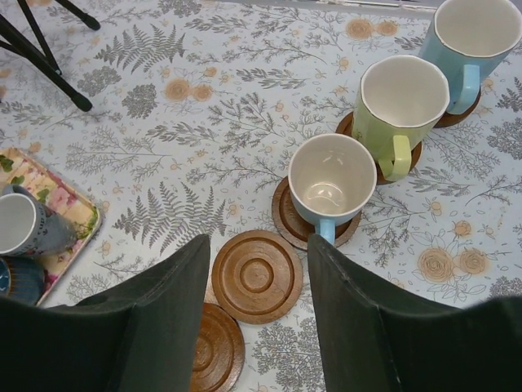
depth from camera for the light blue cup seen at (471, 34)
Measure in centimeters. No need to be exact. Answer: 34 cm.
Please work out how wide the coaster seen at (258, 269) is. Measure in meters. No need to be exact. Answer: 0.11 m.
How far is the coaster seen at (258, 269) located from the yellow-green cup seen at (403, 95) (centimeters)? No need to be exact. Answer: 25 cm.
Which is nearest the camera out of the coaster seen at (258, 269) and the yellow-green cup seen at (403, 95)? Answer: The yellow-green cup.
